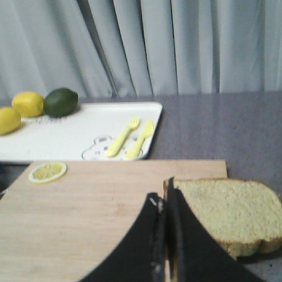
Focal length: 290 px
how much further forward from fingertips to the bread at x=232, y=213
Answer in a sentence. The forward distance from the fingertips along the approach axis to the bread at x=232, y=213 is 189 mm.
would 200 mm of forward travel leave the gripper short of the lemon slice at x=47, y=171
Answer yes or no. yes
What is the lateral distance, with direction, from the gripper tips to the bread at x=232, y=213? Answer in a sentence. In the left-right direction, the bread at x=232, y=213 is displaced from the claw by 81 mm to the right.
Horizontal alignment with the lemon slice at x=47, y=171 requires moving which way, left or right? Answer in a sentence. The lemon slice at x=47, y=171 lies to the gripper's left.
